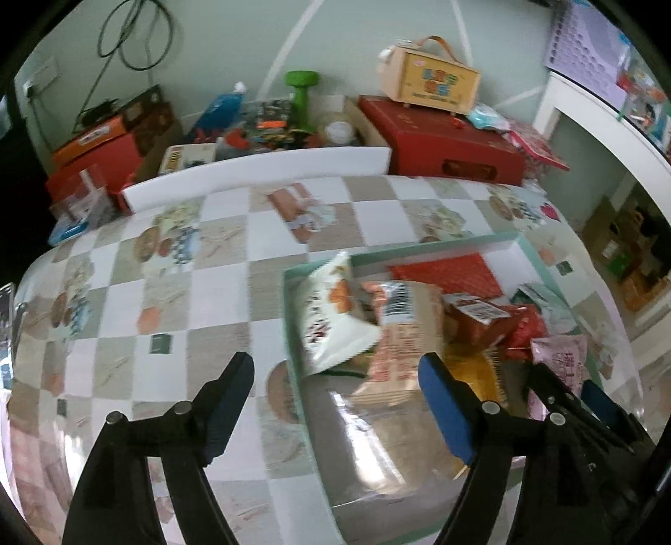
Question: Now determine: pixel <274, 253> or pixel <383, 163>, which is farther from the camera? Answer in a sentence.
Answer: I'd go with pixel <383, 163>.

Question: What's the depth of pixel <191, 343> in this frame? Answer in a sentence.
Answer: It's roughly 7.8 inches from the lens.

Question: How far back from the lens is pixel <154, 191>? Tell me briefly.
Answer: Estimated at 11.3 inches.

